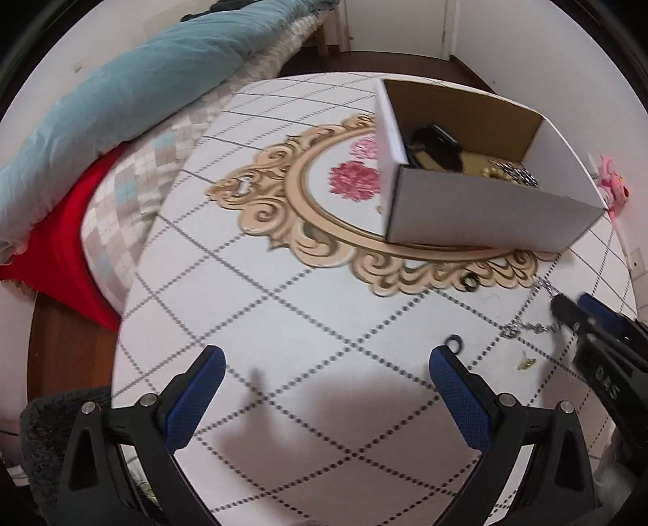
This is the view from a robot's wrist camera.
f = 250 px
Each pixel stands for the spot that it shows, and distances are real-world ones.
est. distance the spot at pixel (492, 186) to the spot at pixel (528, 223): 5.5 cm.
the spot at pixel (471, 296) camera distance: 14.7 cm.
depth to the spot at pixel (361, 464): 11.3 cm.
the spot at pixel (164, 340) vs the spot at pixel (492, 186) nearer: The spot at pixel (492, 186).
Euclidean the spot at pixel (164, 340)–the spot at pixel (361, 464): 16.0 cm.
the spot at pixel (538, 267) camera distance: 14.8 cm.
